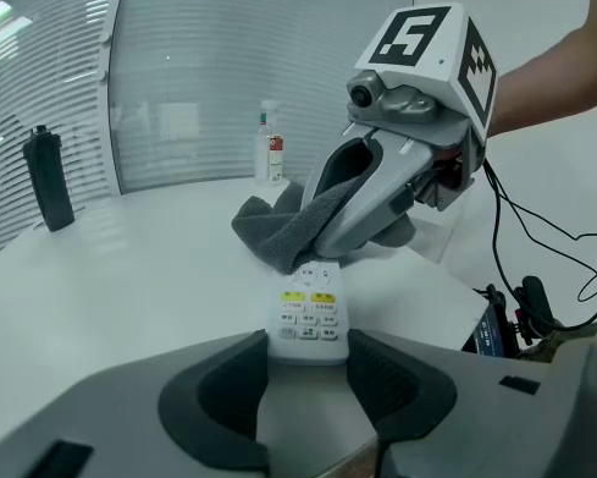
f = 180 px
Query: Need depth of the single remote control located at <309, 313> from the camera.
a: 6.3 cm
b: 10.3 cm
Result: b
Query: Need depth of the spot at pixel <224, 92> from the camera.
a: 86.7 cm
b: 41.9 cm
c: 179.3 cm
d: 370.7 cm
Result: b
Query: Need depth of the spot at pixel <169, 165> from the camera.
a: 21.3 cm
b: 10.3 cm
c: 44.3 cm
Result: c
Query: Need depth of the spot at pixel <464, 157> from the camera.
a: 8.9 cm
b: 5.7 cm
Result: a
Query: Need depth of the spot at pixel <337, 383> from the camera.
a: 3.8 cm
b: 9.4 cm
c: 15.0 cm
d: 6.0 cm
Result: b
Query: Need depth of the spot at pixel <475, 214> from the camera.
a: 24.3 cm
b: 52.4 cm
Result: b
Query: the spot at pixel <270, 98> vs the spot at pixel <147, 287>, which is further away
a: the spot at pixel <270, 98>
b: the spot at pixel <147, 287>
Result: a
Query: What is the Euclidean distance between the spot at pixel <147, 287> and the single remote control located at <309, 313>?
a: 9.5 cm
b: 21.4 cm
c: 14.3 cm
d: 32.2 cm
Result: c
